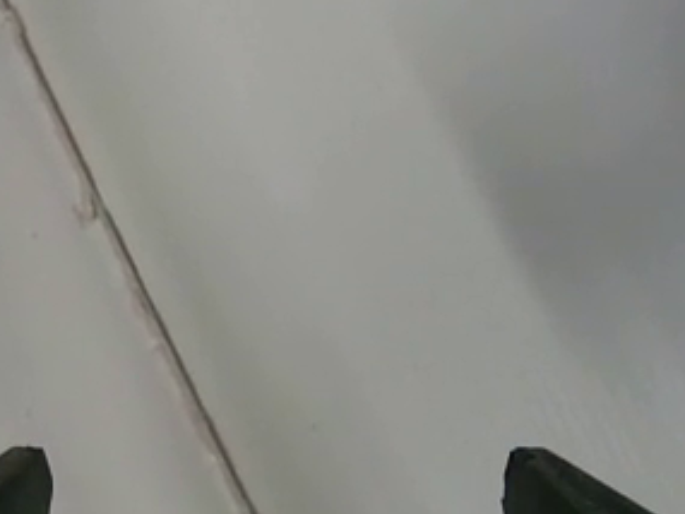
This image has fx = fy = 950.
Say the depth of the surface at x=618, y=104. Report lengths in cm. Round it. Digits only. 23
depth from camera for the surface at x=558, y=159
Report lengths in cm. Round it. Digits only. 25
the depth at the surface at x=628, y=109 (cm)? Round it. Digits only. 23
For this image, determine the depth of the surface at x=525, y=354. Report lengths in cm. Round it. Digits only. 27
From this vantage point, how far off is the surface at x=99, y=359 (cm)? Round it. Digits only. 43
Any idea how far the surface at x=525, y=354 is from the surface at x=618, y=104 (cm)? Round it. Digits only. 7
depth from camera for the surface at x=364, y=162
Report lengths in cm. Round it. Digits only. 29
How much distance lies between the surface at x=450, y=459 and the surface at x=558, y=159, point to point (cm)? Round it. Digits only. 10
